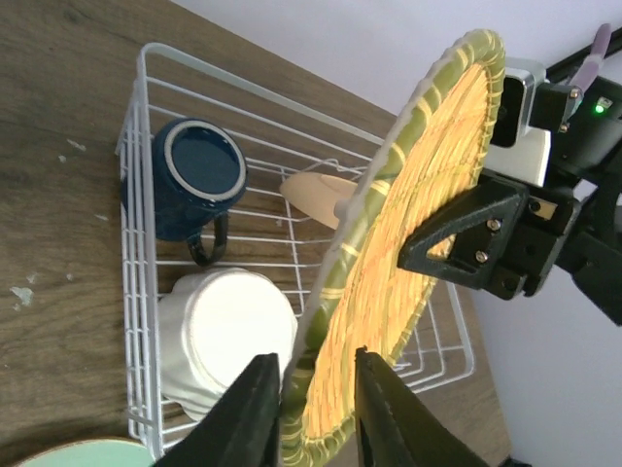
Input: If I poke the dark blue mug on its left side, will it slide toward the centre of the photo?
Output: yes
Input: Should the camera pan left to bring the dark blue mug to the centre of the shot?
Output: yes
